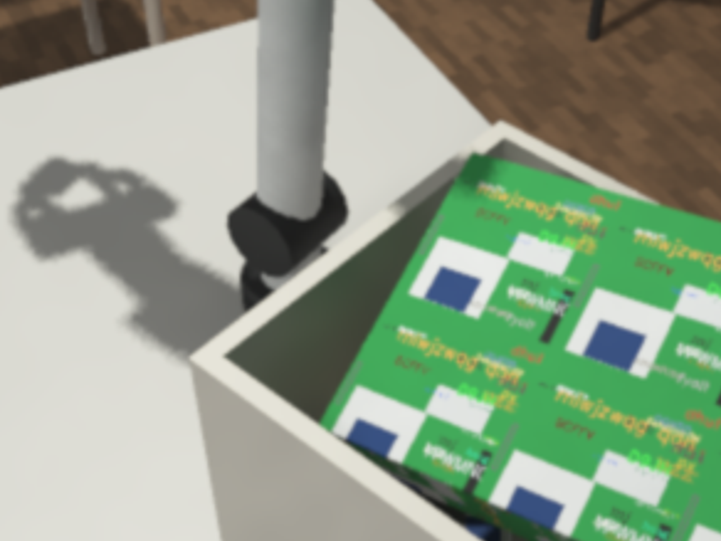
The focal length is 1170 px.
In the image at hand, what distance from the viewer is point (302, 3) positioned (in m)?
0.770

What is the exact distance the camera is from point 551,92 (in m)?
2.314

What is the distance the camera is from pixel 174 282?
1.037m

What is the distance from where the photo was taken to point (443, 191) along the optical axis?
79.7 cm

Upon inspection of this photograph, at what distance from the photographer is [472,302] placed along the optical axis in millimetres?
670

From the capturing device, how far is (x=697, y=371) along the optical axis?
60.3 centimetres

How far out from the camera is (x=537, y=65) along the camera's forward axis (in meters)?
2.378

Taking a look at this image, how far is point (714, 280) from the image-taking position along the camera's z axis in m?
0.625
